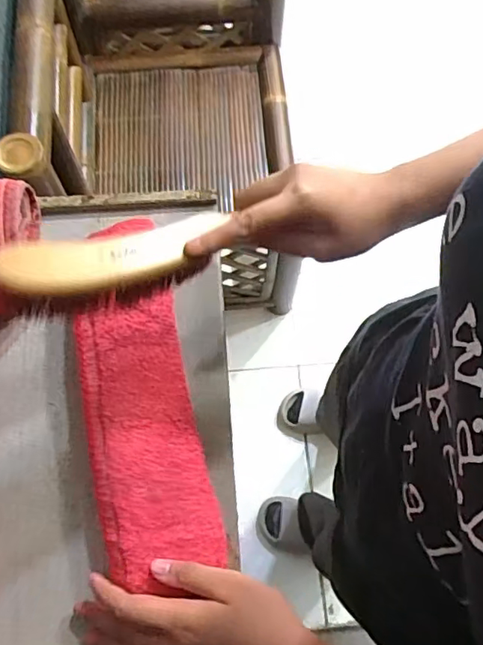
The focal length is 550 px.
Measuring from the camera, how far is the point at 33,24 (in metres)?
0.85

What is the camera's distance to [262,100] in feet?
3.93

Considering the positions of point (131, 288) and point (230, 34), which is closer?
point (131, 288)

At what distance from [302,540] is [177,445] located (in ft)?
2.98

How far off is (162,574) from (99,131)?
3.307 feet

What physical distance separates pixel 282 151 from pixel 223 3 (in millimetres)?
318

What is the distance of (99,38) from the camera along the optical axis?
1.20 meters

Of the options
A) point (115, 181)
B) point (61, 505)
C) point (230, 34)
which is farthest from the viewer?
point (230, 34)

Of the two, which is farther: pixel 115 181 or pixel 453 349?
pixel 115 181

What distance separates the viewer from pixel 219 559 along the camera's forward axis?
37.8 centimetres

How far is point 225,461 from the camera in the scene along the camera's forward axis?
431 millimetres

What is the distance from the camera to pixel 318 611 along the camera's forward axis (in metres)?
1.18

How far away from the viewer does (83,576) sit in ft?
1.30

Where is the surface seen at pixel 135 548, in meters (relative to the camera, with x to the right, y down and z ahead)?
(-0.073, 0.157, 0.375)

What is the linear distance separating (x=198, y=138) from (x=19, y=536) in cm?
100.1

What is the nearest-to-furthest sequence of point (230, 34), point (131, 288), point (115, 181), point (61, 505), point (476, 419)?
point (476, 419)
point (131, 288)
point (61, 505)
point (115, 181)
point (230, 34)

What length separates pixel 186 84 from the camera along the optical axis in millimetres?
1226

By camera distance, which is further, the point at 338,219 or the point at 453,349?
the point at 338,219

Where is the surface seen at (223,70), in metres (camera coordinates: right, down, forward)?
(-0.039, -0.547, 1.215)

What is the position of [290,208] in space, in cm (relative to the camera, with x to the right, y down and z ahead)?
(3.2, -7.4, 36.2)

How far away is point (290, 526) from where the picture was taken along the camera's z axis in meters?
1.21

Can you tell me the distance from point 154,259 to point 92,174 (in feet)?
2.79

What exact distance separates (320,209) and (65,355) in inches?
9.28
